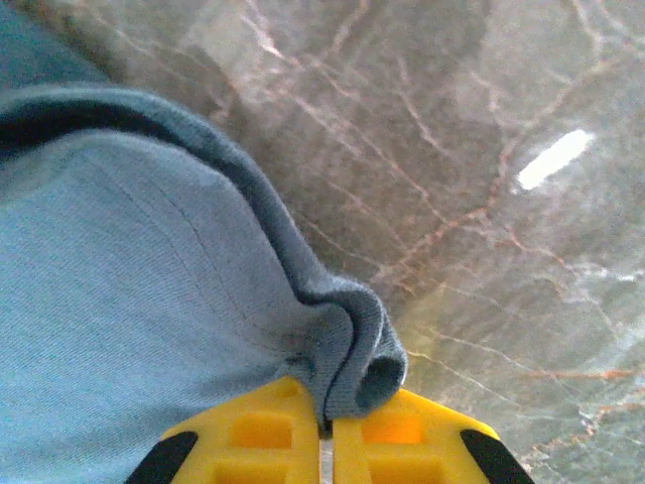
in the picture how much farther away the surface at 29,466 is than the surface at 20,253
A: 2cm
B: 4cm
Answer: B: 4cm
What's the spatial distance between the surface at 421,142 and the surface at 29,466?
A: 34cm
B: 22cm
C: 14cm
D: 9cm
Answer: C: 14cm
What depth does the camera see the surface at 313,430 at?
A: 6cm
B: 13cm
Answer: A: 6cm
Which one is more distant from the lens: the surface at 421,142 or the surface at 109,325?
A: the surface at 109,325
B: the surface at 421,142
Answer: A: the surface at 109,325
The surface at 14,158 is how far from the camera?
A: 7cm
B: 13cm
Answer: A: 7cm
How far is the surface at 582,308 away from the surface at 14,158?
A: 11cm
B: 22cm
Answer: A: 11cm
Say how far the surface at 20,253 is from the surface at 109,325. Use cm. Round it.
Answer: 2cm.
